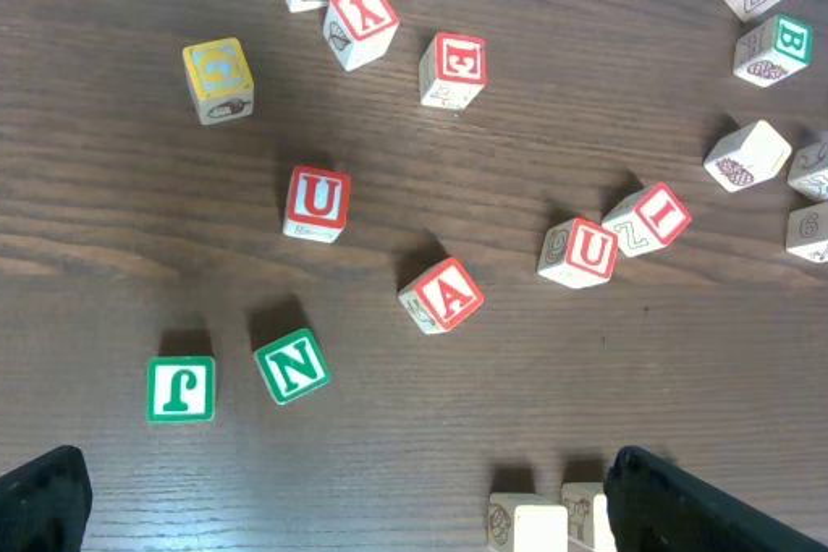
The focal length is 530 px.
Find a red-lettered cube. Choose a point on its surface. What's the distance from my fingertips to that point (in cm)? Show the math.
Where the fingertips would meet: pixel (337, 477), depth: about 9.5 cm
Red-lettered cube: pixel (442, 297), depth: about 27.9 cm
Ahead = object depth - fingertip depth = 27.9 - 9.5 = 18.4 cm
Right of the fingertips: about 5.4 cm
Down from the fingertips: about -3.1 cm
Straight-line distance = sqrt(ahead^2 + right^2 + down^2) = sqrt(18.4^2 + 5.4^2 + (-3.1)^2) = 19.4 cm
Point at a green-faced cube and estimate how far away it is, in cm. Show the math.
Location: (180, 374)
Edge pixels: (147, 390), (214, 390)
Span in the image = 214 - 147 = 67 px
Real span: about 3.1 cm
Distance = focal length * real span / span in the image = 530 * 3.1 / 67 = 24.5 cm
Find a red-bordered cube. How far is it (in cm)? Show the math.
Location: (319, 186)
Edge pixels: (289, 199), (346, 210)
Span in the image = sqrt((346 - 289)^2 + (210 - 199)^2) = 58 px
Real span: about 3.0 cm
Distance = focal length * real span / span in the image = 530 * 3.0 / 58 = 27.4 cm
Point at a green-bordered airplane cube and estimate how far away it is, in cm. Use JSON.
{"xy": [777, 47], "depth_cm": 35.1}
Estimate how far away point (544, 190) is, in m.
0.34
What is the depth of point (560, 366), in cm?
32.0
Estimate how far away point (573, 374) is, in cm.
32.1
